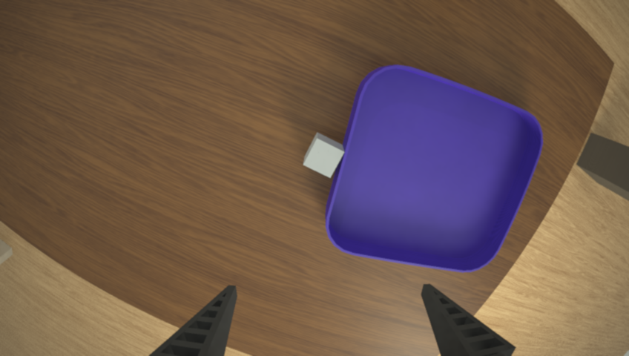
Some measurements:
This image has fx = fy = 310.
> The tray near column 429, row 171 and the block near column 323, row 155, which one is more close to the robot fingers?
That would be the block.
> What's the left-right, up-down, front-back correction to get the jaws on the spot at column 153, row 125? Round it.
Approximately 0.24 m left, 0.03 m up and 0.30 m forward.
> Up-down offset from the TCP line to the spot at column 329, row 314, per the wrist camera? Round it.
The spot at column 329, row 314 is 0.30 m down.
